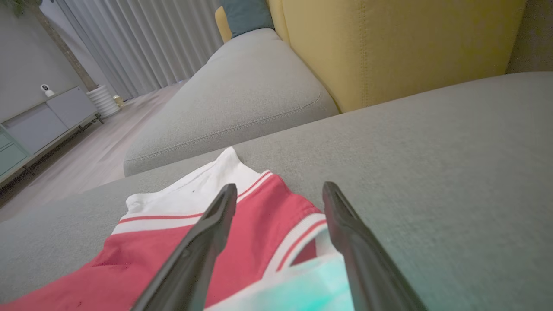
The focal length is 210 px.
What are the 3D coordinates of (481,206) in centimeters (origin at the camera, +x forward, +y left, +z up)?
(13.2, -13.2, -2.2)

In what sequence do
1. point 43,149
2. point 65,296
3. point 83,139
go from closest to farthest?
point 65,296 → point 43,149 → point 83,139

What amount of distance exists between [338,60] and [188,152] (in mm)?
382

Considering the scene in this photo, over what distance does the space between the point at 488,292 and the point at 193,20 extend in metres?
3.772

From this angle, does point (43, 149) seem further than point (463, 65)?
Yes

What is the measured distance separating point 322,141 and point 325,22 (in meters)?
0.353

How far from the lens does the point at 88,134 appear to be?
7.832ft

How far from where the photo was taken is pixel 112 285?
15.0 cm

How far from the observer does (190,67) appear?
324.8cm

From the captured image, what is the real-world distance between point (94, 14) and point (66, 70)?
917mm

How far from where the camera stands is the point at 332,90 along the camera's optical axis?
528 mm

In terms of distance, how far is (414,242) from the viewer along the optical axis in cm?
12.7

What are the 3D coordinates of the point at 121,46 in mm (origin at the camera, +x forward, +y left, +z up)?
(3021, 2273, 1850)

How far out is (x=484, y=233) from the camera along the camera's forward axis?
0.120m

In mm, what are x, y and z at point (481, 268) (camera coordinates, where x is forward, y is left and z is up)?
(107, -108, -50)

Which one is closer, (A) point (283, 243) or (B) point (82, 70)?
(A) point (283, 243)

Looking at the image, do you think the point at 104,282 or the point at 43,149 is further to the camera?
the point at 43,149

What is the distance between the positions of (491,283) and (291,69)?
0.637m

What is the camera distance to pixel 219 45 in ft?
10.180

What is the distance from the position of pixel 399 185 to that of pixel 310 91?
38.0 centimetres

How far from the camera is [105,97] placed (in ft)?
8.967

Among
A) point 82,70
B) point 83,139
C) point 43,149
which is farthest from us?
point 82,70

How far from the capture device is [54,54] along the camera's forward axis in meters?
2.433
